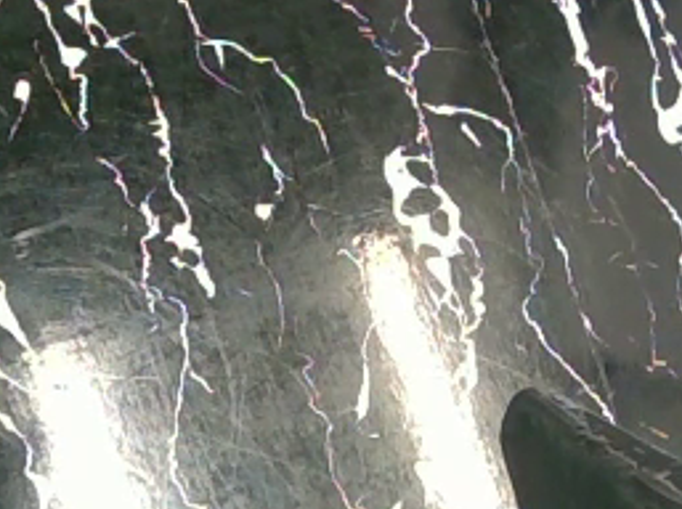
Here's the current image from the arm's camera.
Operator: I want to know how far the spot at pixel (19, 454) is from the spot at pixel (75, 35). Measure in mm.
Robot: ~138 mm
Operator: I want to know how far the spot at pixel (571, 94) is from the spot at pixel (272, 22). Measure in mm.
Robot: ~129 mm
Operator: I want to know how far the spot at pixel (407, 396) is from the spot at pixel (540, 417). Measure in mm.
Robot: ~233 mm
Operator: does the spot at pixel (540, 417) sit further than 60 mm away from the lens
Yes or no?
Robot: Yes
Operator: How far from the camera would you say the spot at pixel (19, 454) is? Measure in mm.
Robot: ~309 mm
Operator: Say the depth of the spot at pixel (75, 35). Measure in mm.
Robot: ~337 mm
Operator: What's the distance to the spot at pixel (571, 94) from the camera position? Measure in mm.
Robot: ~423 mm
